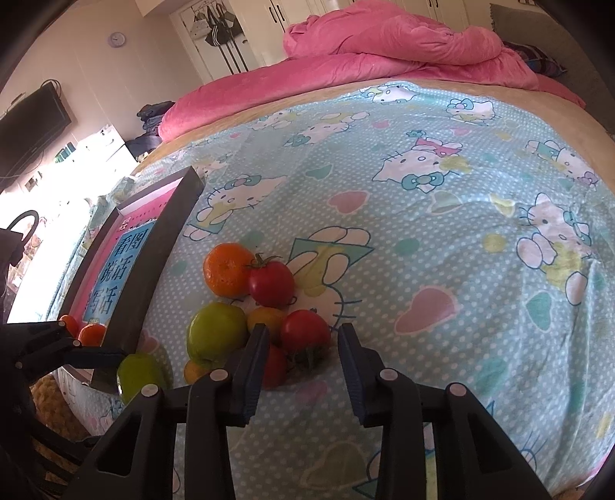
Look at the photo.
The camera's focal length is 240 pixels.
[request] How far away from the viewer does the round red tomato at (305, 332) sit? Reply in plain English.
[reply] Somewhere near 11.9 cm.
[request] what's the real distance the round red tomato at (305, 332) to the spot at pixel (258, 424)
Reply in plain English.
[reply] ~5.9 cm
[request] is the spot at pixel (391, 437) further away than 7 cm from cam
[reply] Nope
